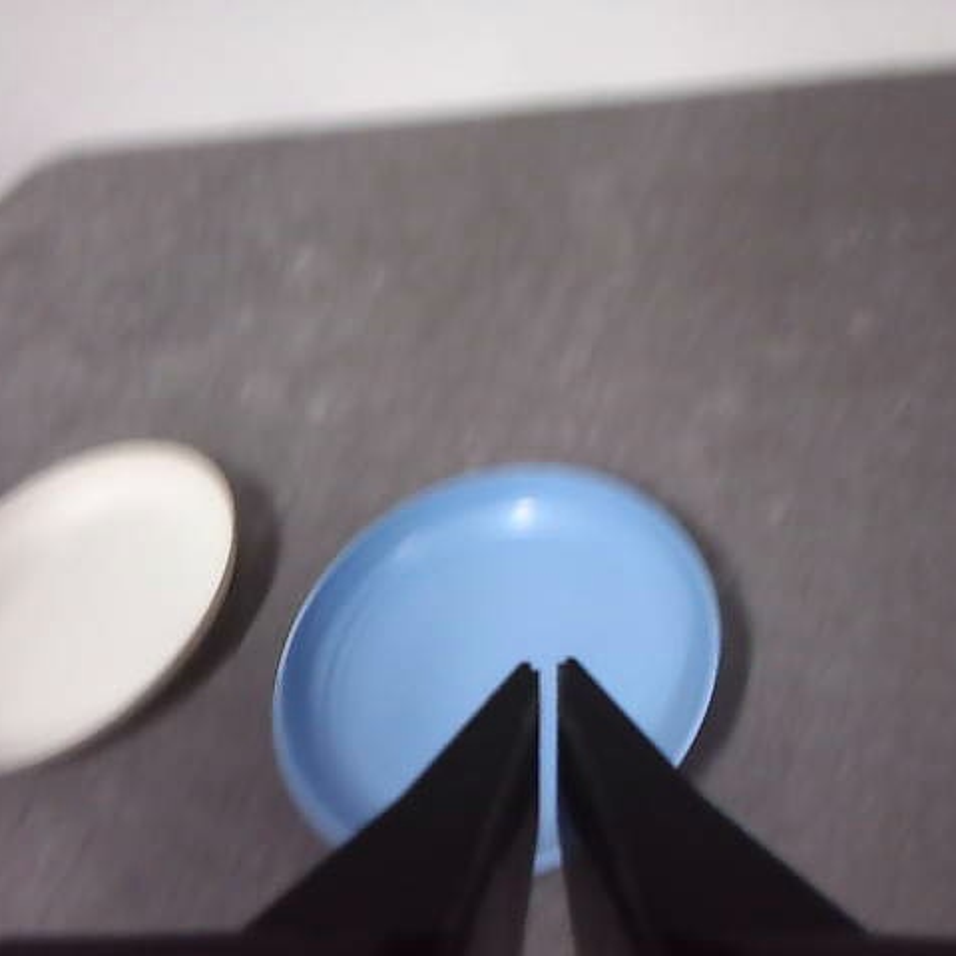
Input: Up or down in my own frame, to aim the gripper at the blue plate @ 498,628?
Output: Down
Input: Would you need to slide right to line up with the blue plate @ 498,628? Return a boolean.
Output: False
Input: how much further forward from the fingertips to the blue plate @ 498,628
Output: 26.3 cm
